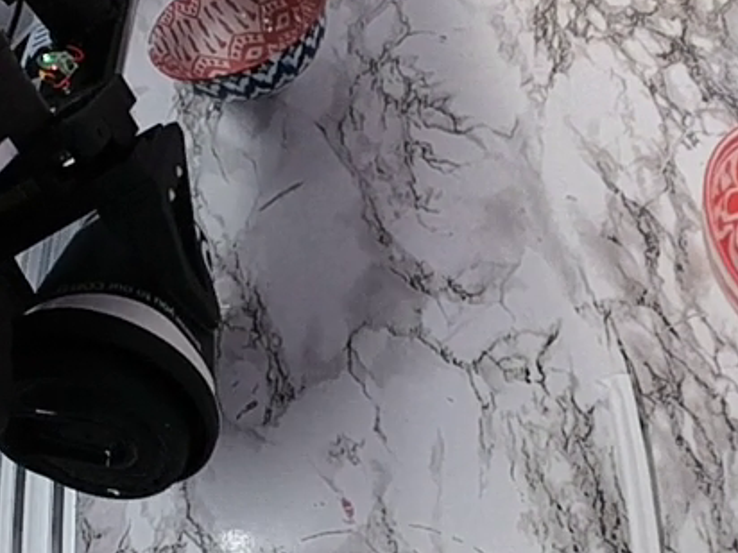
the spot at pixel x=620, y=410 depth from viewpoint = 257 mm
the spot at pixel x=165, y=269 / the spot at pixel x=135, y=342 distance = 29 mm
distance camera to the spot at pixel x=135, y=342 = 185 mm
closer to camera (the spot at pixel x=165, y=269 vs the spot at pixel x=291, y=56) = the spot at pixel x=165, y=269
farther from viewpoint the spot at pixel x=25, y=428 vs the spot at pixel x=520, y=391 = the spot at pixel x=520, y=391
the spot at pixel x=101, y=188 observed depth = 172 mm
